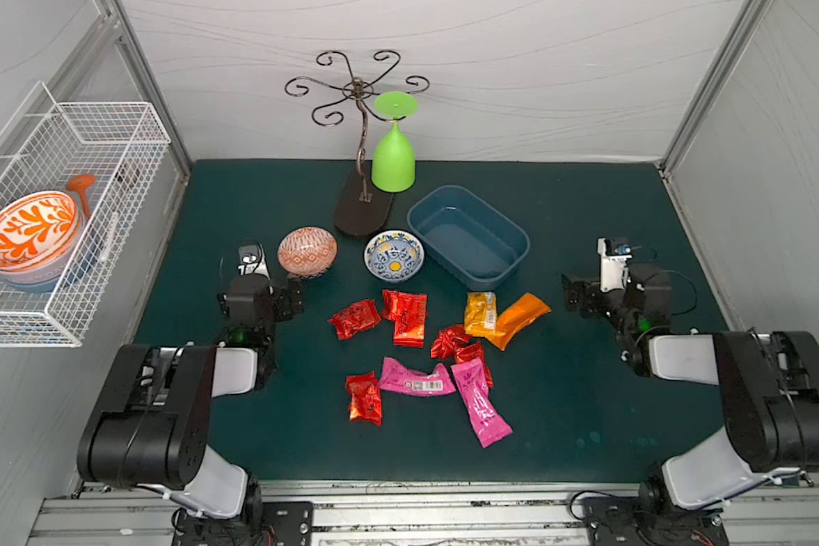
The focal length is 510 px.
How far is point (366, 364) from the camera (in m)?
0.918
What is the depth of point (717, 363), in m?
0.531
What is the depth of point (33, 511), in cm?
76.3
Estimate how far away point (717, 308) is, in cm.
100.5
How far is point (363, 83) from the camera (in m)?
0.918
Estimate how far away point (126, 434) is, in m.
0.454
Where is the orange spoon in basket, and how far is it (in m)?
(82, 182), 0.757 m
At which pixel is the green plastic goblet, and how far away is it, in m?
(392, 166), 0.926 m
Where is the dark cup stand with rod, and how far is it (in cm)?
(362, 210), 113.8 cm
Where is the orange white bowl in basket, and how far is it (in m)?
(25, 242), 0.652 m
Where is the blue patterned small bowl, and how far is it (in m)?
(390, 254), 1.065 m
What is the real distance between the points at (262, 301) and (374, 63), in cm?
49.4
